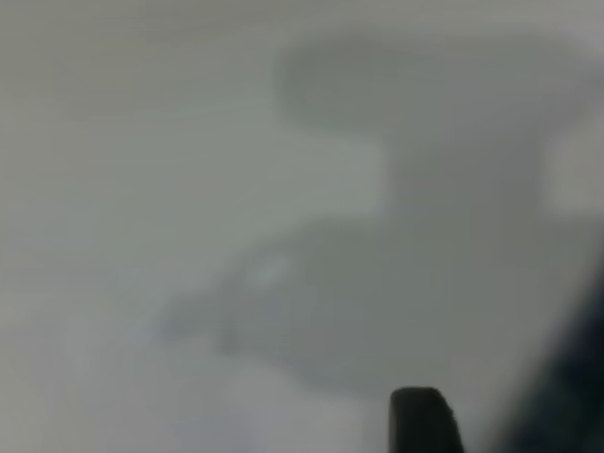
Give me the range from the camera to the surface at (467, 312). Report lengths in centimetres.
26.7 centimetres
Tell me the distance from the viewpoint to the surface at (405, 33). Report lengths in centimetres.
27.5 centimetres
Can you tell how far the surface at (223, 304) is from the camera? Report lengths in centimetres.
27.6 centimetres
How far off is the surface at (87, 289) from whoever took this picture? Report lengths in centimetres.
28.0 centimetres
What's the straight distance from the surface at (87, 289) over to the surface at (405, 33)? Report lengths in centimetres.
13.3 centimetres
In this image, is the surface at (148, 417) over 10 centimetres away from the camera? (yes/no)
yes
